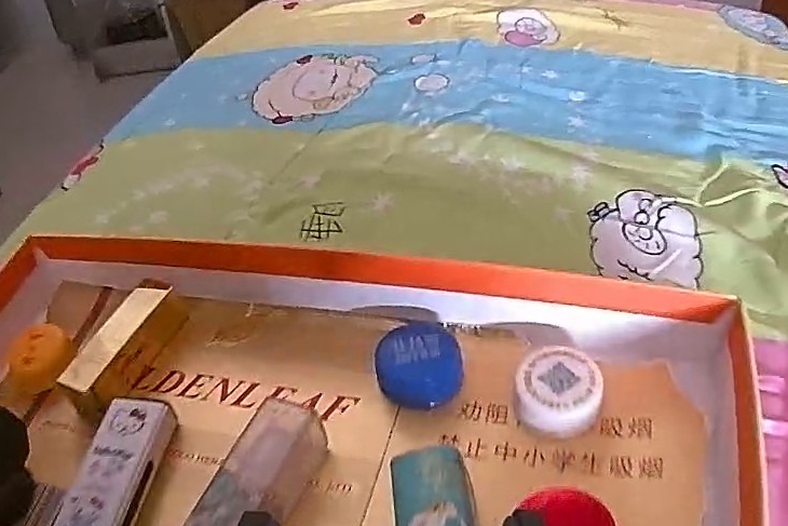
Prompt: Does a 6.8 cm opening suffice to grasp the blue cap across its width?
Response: Yep.

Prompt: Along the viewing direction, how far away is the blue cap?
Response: 22.1 cm.

